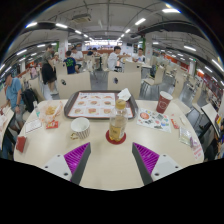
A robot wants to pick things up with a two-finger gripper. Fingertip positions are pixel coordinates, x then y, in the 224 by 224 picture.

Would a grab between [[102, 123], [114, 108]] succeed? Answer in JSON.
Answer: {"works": false, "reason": "finger_hits_object"}

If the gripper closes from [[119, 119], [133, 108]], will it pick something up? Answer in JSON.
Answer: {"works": false, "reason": "slips"}

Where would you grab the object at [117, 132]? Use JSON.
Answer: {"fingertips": [[110, 110], [129, 113]]}

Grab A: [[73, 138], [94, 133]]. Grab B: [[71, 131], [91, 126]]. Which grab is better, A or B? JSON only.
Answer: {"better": "B", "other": "slips"}

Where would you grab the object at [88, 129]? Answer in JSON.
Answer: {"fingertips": [[71, 131], [91, 125]]}

